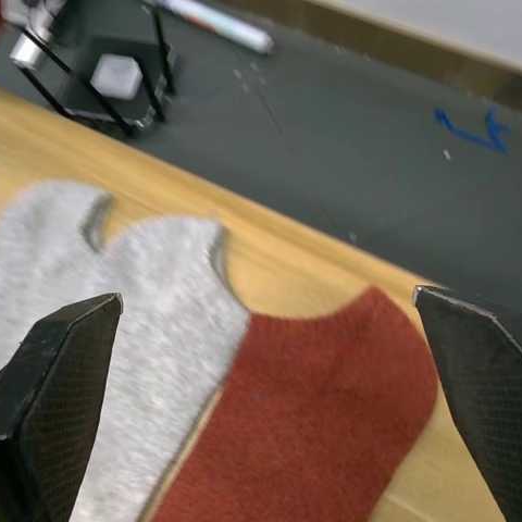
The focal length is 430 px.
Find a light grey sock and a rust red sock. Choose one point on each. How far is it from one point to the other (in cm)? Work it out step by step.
Light grey sock: at (40, 261), depth ≈ 22.6 cm
Rust red sock: at (325, 405), depth ≈ 20.1 cm
Difference across the image ≈ 16.1 cm
Depth difference = 22.6 − 20.1 = 2.5 cm
Distance = √(difference across the image² + depth difference²) = √(16.1² + 2.5²) = 16.3 cm
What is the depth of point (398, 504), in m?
0.189
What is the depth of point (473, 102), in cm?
92.2
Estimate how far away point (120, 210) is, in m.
0.240
